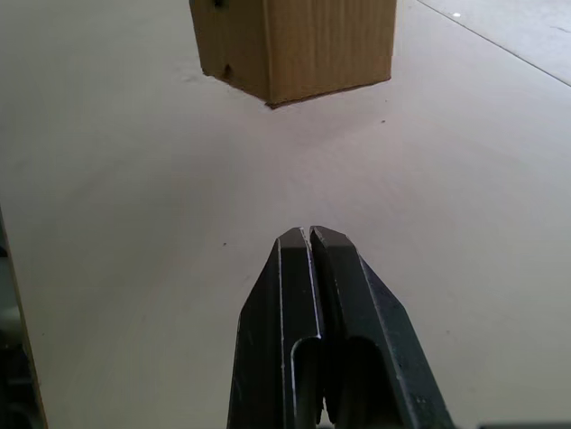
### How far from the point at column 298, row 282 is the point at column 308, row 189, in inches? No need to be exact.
~5 inches.

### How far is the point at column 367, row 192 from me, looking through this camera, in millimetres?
~187 millimetres.

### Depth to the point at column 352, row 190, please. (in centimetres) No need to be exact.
~19 centimetres.

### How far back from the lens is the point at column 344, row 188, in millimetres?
~189 millimetres.

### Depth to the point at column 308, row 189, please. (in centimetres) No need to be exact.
~19 centimetres.

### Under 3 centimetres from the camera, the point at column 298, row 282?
No.

